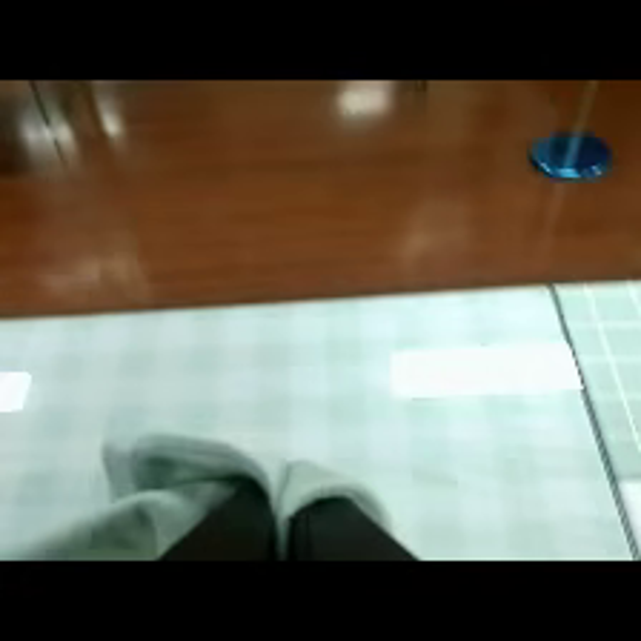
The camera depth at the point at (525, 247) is 32in.
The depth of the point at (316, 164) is 37in.
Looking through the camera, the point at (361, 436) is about 26in away.
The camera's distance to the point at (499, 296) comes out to 30in.
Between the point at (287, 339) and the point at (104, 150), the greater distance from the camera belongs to the point at (104, 150).
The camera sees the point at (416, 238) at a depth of 33in.
